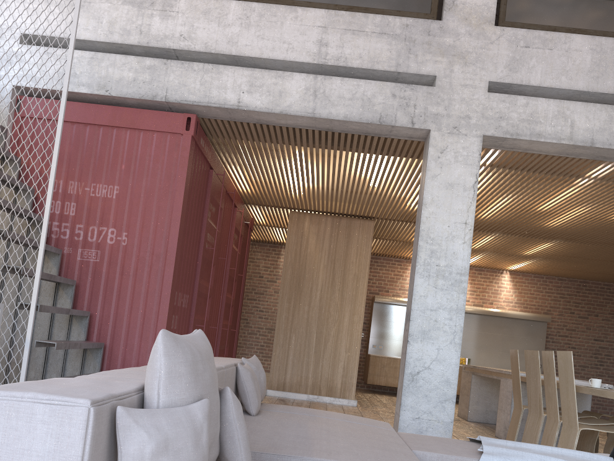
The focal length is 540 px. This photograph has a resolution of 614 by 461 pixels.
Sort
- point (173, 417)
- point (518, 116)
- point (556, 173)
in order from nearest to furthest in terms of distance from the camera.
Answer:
point (173, 417), point (518, 116), point (556, 173)

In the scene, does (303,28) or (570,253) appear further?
(570,253)

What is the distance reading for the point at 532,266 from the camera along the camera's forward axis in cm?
1227

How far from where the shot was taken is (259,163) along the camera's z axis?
742cm

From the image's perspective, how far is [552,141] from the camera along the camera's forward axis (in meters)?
5.60

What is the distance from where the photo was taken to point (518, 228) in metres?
9.10

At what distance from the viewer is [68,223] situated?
571cm

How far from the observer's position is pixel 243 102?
5.79 metres

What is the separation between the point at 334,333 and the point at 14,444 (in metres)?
8.01

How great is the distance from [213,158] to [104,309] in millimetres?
2364

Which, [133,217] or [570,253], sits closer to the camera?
[133,217]

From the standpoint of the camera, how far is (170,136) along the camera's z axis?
5.87 meters

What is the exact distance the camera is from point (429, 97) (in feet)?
18.8

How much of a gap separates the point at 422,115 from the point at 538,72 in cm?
124

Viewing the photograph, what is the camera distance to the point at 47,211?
4580 mm

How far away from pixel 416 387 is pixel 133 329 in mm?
2910

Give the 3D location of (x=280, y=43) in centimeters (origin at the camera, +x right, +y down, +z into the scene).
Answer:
(-27, -188, 590)

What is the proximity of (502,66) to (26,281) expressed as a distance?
17.3ft

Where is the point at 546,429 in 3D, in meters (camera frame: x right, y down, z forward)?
(2.40, 1.98, 5.22)

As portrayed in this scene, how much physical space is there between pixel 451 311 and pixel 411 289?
45 centimetres

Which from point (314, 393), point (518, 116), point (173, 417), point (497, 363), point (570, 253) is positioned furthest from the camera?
point (497, 363)

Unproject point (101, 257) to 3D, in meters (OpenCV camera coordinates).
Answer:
(-2.12, 0.28, 5.63)

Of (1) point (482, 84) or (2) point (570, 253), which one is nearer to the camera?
(1) point (482, 84)
